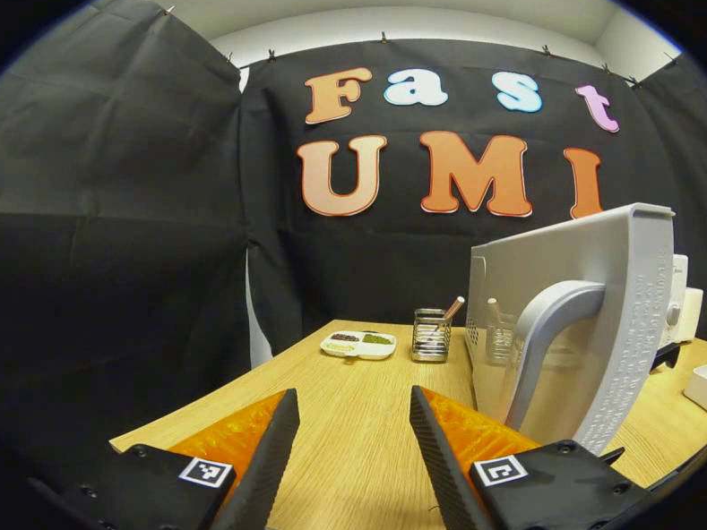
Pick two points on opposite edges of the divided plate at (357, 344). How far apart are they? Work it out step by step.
True size ≈ 17.1 cm
Edge pixels: (320, 343), (396, 346)
Apparent size = sqrt((396 - 320)^2 + (346 - 343)^2) = 76 px
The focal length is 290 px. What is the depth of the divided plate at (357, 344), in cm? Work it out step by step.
Distance from the camera = focal length * true size / apparent size = 290 * 17.1 / 76 = 65.2 cm
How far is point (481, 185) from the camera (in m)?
0.810
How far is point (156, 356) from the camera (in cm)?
62.3
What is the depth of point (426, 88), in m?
0.830
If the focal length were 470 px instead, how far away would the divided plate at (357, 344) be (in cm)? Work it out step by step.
Distance from the camera = focal length * true size / apparent size = 470 * 17.1 / 76 = 105.8 cm
